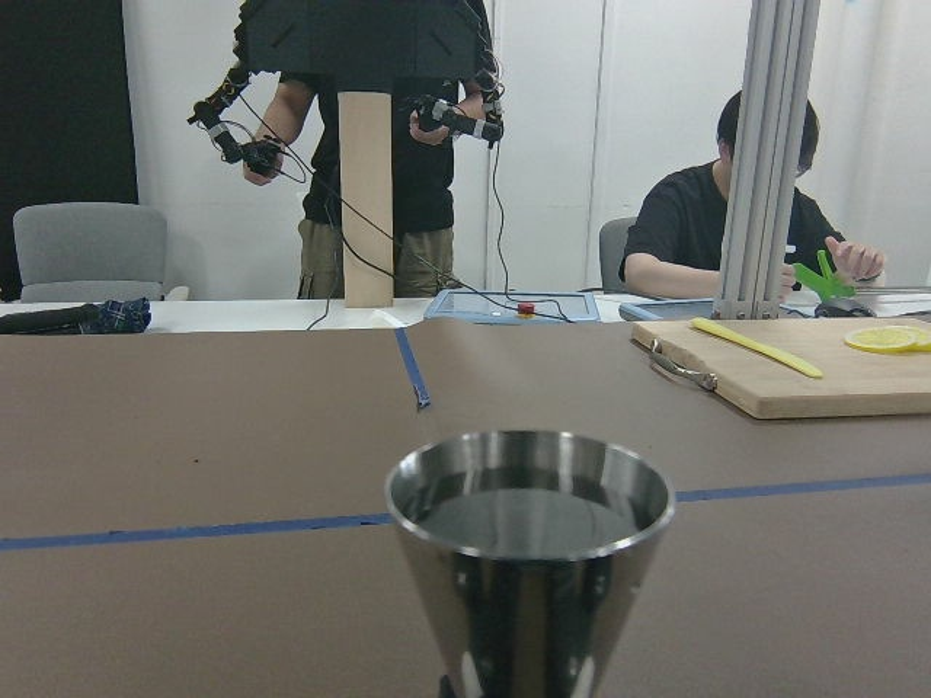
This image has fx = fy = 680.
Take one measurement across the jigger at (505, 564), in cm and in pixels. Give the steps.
Real size ≈ 5.8 cm
Opposite edges: (409, 564), (648, 564)
Size in the image = 648 − 409 = 239 px
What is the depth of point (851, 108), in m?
2.481
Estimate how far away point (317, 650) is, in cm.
24.9
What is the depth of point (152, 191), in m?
2.412
